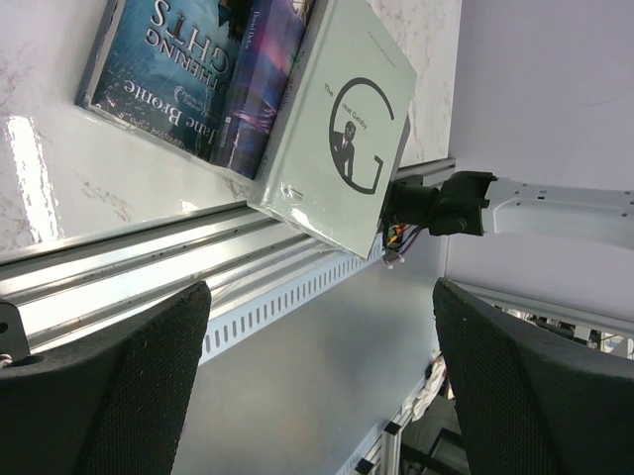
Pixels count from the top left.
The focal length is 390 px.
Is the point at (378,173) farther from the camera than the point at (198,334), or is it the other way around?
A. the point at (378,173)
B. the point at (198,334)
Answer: A. the point at (378,173)
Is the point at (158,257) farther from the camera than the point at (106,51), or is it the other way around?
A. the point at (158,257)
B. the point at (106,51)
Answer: A. the point at (158,257)
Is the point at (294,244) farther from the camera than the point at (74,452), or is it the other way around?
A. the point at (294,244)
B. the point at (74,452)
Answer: A. the point at (294,244)
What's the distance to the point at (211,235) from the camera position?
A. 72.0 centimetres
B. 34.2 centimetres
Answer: B. 34.2 centimetres
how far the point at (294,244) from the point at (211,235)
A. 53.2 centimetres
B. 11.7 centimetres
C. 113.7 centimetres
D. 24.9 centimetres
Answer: B. 11.7 centimetres
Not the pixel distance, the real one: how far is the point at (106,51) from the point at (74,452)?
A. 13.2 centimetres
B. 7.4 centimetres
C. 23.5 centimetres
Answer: C. 23.5 centimetres
